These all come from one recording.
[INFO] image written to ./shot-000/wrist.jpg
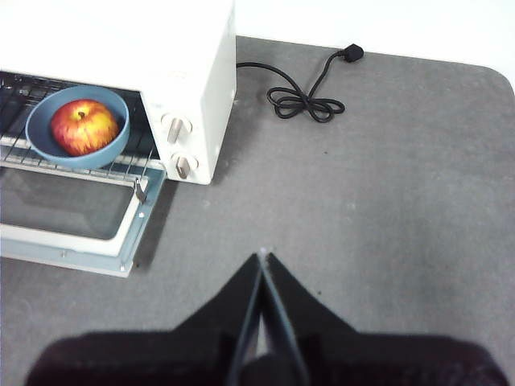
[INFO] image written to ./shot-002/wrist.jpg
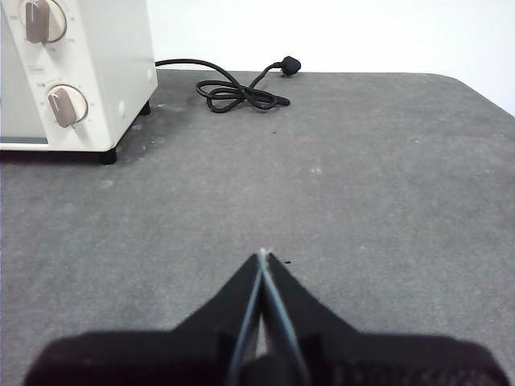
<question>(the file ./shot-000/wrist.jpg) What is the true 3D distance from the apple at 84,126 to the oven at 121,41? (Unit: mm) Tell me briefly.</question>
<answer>Just about 107 mm.</answer>
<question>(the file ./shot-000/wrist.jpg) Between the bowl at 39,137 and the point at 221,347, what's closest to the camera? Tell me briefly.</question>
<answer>The point at 221,347 is closer.</answer>
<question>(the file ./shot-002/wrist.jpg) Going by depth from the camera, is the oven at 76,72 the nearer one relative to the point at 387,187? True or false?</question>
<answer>true</answer>
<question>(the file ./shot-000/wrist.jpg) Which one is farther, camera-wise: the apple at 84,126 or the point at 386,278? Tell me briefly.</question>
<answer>That's the point at 386,278.</answer>
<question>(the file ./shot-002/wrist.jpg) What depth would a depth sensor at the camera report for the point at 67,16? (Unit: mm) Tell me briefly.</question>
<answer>Estimated at 301 mm.</answer>
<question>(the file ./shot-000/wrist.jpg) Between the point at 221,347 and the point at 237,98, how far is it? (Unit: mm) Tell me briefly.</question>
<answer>Just about 650 mm.</answer>
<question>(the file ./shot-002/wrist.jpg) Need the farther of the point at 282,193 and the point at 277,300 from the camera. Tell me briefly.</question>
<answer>Farther: the point at 282,193</answer>
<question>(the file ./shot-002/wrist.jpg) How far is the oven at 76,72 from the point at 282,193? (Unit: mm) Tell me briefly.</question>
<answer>It comes to 221 mm.</answer>
